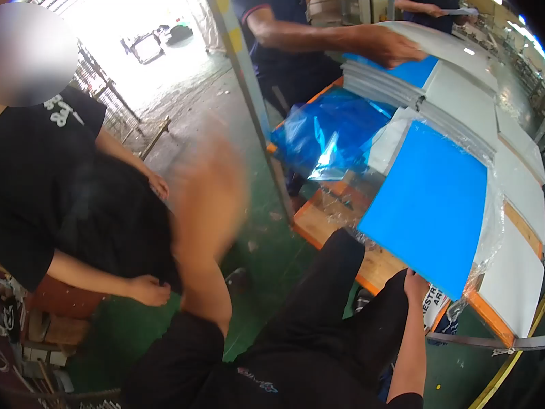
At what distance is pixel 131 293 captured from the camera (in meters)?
0.400

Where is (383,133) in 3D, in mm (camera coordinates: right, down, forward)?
(257, -164, 413)

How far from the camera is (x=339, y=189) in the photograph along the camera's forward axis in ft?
1.461

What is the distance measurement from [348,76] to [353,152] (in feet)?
1.023

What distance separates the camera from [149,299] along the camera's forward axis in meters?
0.422

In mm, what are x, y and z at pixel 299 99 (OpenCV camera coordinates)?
(111, -428, 768)

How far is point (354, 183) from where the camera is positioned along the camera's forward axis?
0.442 m

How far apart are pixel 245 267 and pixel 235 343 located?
0.445 meters

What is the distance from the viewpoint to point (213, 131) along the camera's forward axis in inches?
71.16

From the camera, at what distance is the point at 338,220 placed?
43.6 cm

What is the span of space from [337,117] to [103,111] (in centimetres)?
69.8

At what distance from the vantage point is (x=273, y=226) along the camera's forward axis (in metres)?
1.243

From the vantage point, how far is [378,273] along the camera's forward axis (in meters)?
0.857

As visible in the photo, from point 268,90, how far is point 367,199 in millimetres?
582

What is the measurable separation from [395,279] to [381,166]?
402mm

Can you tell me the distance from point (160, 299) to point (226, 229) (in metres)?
0.393

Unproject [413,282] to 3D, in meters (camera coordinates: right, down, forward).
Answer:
(0.408, 0.218, 0.467)

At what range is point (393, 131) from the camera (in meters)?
0.410
